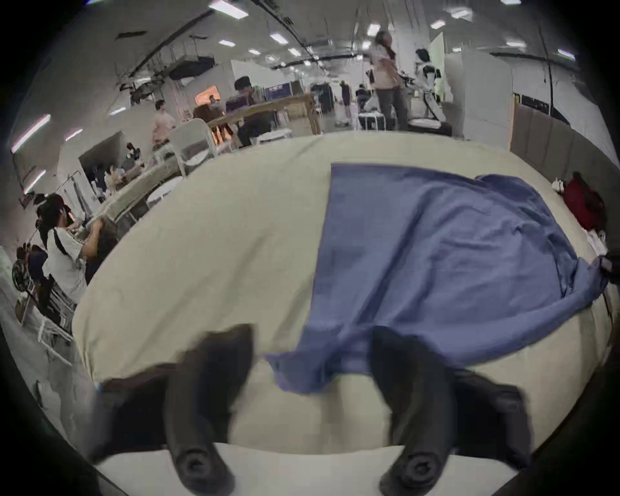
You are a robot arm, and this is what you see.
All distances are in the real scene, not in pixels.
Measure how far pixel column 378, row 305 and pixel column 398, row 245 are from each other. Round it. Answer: It comes to 9 cm.
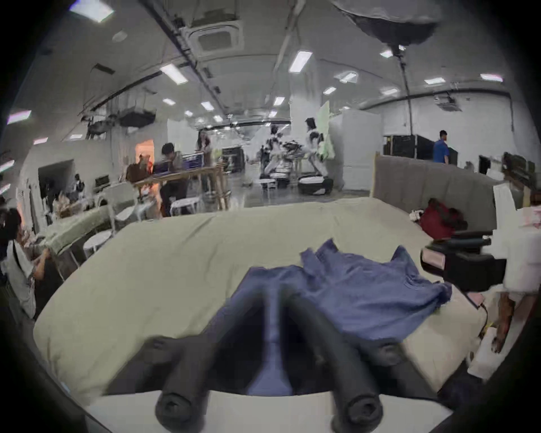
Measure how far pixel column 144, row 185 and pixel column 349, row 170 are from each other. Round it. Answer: It comes to 357 cm.
